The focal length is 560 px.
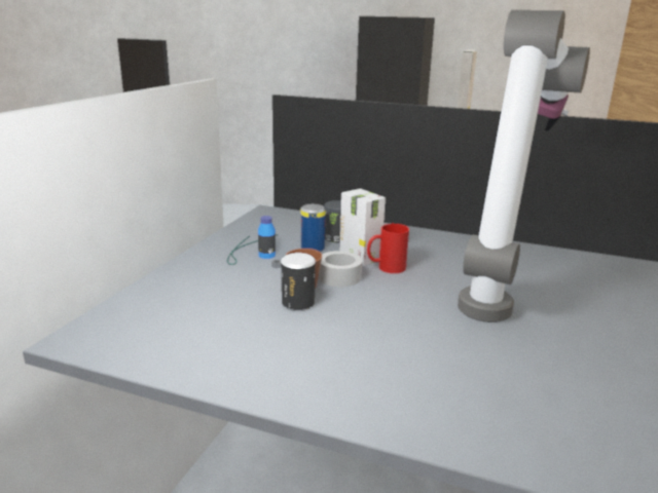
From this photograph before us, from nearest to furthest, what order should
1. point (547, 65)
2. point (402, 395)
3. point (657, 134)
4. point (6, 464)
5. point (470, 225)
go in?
point (402, 395)
point (547, 65)
point (6, 464)
point (657, 134)
point (470, 225)

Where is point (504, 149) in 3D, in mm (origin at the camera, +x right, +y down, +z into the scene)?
(355, -197, 1137)

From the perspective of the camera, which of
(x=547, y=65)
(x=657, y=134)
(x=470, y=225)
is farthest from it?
(x=470, y=225)

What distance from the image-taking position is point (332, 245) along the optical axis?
1.582 metres

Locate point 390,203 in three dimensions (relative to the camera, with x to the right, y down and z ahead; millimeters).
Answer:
(205, -143, 1885)

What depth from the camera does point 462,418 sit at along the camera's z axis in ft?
2.984

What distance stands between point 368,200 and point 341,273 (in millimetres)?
204

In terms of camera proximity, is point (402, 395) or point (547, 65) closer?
point (402, 395)

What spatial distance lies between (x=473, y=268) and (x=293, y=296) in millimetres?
387

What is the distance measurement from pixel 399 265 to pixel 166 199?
728 mm

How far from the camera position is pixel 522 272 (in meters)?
1.443

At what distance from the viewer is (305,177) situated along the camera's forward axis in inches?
77.18

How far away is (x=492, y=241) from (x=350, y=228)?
41.5 centimetres

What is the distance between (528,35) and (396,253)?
0.571 m

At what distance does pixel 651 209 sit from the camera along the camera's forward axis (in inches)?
63.41

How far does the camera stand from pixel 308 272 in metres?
1.197

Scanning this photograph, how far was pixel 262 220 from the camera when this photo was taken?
4.783 ft

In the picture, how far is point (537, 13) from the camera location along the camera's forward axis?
1082mm

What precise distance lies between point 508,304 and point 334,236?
1.827 feet

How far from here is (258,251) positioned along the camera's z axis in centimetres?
149.6

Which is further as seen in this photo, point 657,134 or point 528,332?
point 657,134

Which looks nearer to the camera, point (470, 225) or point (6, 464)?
point (6, 464)

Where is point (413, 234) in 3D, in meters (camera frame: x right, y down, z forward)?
(0.254, -0.035, 1.680)
